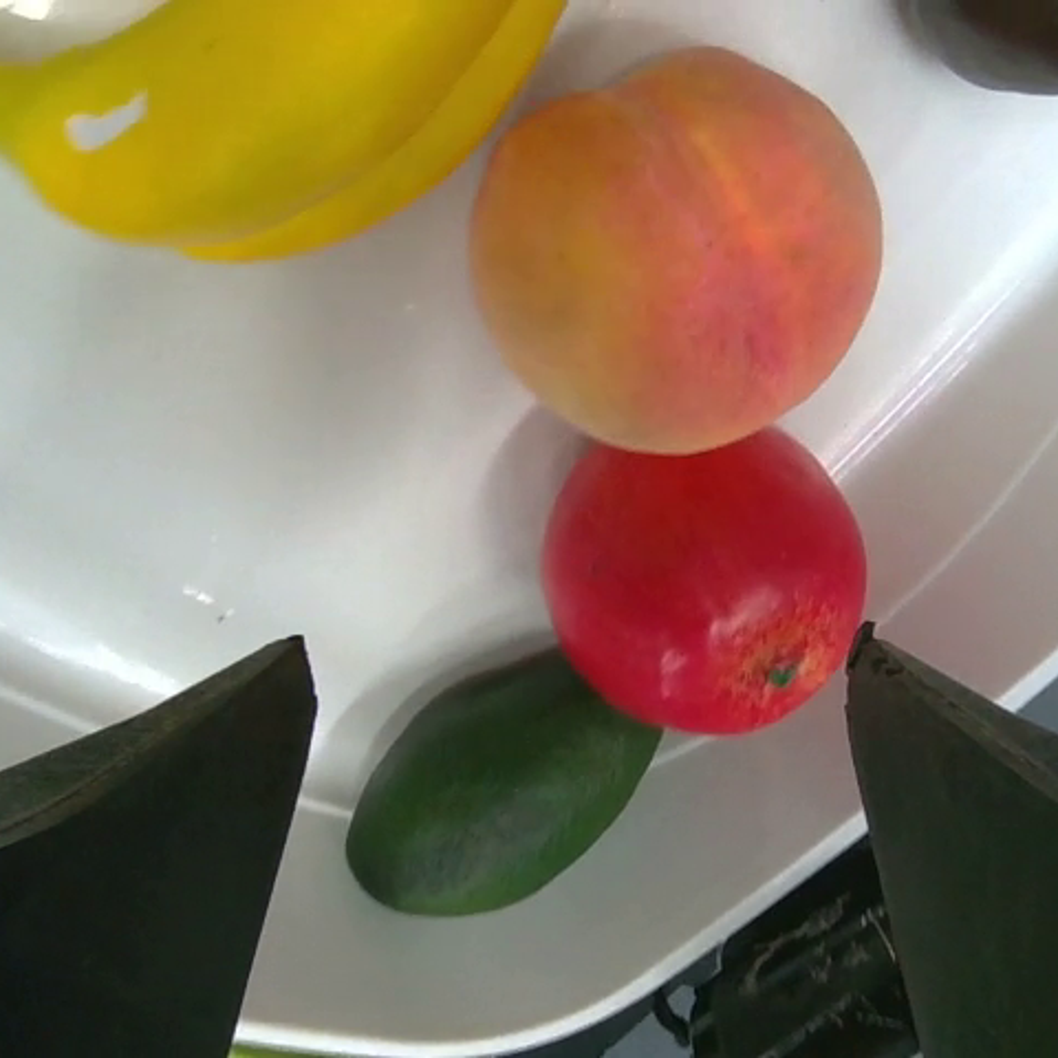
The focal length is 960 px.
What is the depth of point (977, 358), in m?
0.261
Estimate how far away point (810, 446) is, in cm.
27.0
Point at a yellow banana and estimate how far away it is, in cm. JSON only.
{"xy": [250, 111], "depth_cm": 13.5}
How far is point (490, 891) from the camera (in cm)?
25.7
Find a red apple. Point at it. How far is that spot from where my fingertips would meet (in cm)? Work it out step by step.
Where the fingertips would meet: pixel (539, 652), depth ≈ 14.9 cm
Red apple: pixel (706, 578), depth ≈ 20.2 cm
Ahead = object depth − fingertip depth = 20.2 − 14.9 = 5.3 cm
Right of the fingertips ≈ 3.2 cm
Down from the fingertips ≈ -0.9 cm
Total distance = √(ahead² + right² + down²) = √(5.3² + 3.2² + (-0.9)²) = 6.3 cm
